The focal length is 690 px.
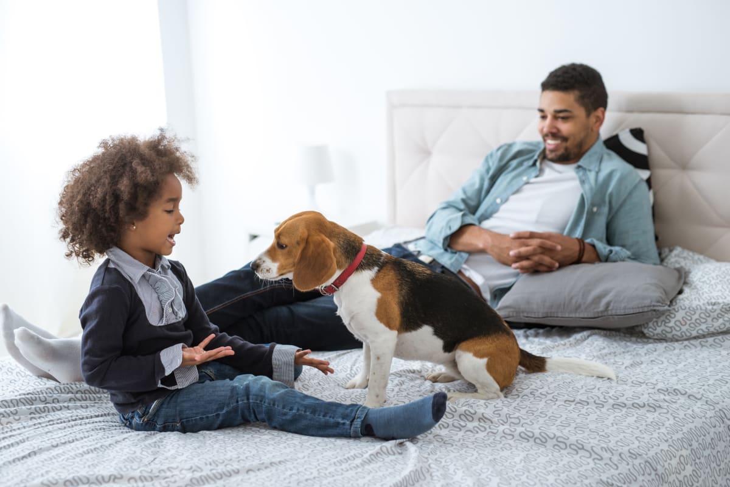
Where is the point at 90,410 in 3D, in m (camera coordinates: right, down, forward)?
(-0.71, 0.43, 1.79)

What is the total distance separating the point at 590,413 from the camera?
1.70m

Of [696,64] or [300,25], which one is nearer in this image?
[696,64]

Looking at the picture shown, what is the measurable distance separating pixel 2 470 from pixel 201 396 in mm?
435

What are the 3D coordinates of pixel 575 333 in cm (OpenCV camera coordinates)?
(71, 30, 231)

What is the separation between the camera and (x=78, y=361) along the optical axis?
1.86m

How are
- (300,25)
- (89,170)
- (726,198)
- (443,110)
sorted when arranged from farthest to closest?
(300,25), (443,110), (726,198), (89,170)

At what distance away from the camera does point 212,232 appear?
15.4 feet

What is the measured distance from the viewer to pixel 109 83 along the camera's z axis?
3910mm

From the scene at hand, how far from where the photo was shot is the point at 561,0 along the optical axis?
2.92 metres

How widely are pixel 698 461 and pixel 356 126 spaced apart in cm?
260

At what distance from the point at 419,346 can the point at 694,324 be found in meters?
0.98

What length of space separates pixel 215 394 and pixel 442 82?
2.20 m

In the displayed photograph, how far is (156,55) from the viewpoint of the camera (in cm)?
422

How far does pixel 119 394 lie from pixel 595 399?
1.18m

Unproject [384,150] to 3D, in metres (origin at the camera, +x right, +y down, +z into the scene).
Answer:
(0.10, -0.50, 3.72)

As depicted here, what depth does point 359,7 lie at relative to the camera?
11.9 feet

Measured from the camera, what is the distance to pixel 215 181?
4625mm

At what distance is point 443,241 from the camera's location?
2.65 metres

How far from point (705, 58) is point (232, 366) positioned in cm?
210

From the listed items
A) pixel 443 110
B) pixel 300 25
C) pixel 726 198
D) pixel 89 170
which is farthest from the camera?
pixel 300 25

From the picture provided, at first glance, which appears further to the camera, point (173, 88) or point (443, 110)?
point (173, 88)
